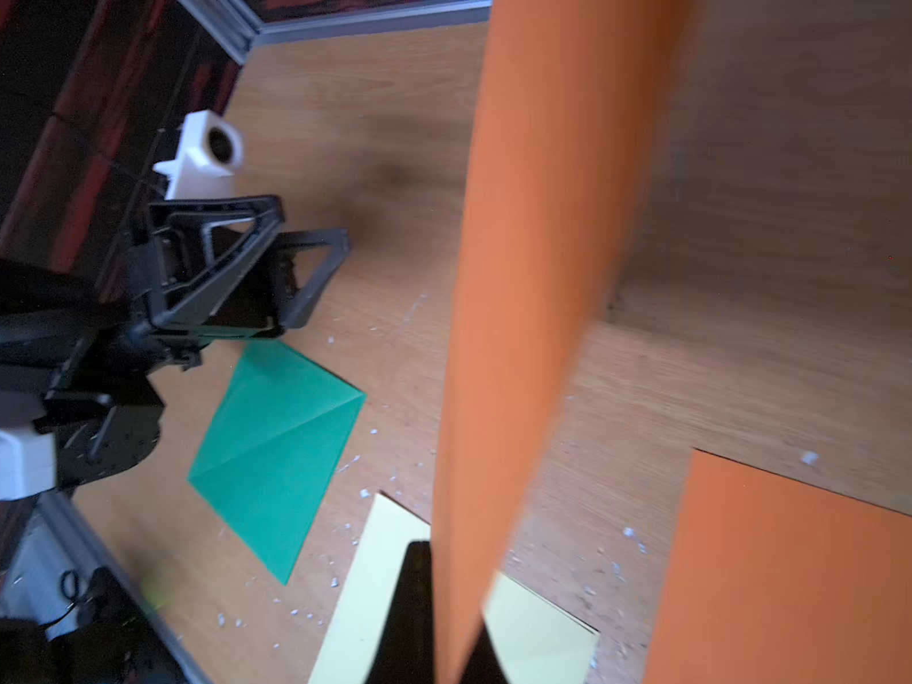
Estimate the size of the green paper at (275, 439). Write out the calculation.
True size ≈ 19.0 cm
Endpoints: (236, 532), (310, 361)
Size in pixels = √((310 − 236)² + (532 − 361)²) = 186 px
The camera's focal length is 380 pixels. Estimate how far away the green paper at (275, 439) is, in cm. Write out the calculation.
Distance = focal length × true size ÷ size in pixels = 380 × 19.0 ÷ 186 = 38.8 cm
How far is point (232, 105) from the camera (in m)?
0.599
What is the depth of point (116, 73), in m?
0.551
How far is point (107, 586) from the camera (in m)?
0.478
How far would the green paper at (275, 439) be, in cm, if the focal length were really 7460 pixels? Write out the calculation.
Distance = focal length × true size ÷ size in pixels = 7460 × 19.0 ÷ 186 = 762.0 cm
